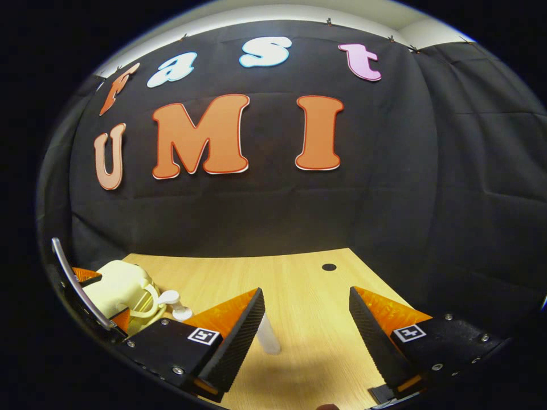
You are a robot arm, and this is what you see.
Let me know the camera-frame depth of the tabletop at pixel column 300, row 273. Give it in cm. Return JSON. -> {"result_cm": 56.4}
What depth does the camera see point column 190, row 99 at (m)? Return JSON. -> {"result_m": 0.467}
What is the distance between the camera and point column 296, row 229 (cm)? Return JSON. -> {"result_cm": 66.3}
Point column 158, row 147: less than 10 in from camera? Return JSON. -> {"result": false}
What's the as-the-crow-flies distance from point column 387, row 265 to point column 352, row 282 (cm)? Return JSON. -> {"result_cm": 32.0}
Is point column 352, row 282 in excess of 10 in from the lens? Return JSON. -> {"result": true}
